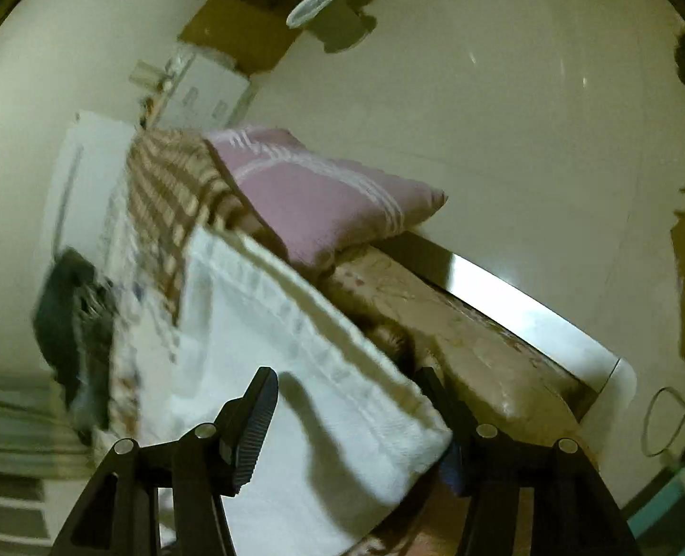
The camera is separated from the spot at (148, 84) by 1250 millimetres.
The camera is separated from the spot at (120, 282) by 427 millimetres.
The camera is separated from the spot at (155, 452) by 61 millimetres.
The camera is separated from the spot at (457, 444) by 66 millimetres.
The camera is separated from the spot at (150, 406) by 249 millimetres.
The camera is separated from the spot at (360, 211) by 200 millimetres.
